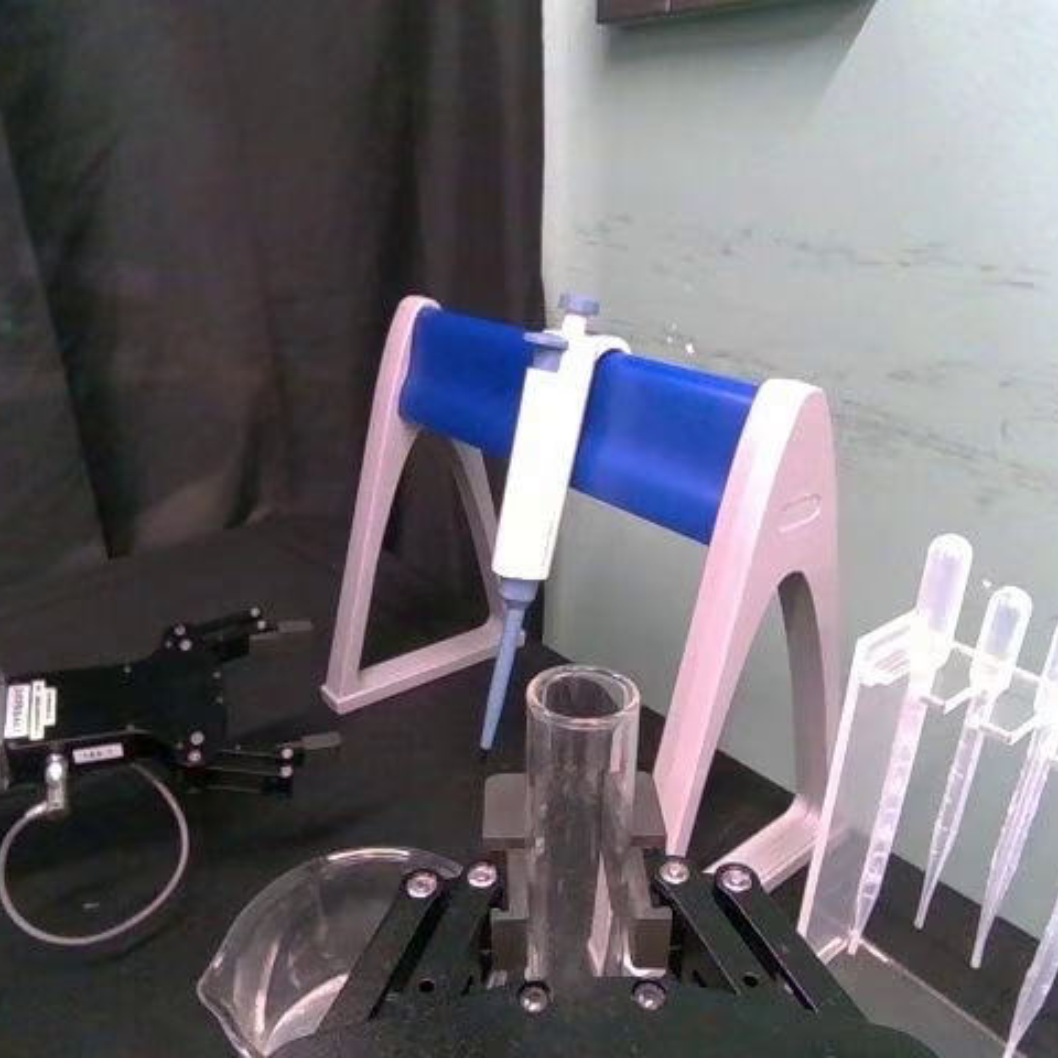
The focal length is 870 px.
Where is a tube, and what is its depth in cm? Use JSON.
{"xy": [580, 765], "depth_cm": 14.0}
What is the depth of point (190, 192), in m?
0.761
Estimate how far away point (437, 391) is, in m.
0.519
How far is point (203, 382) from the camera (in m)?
0.832
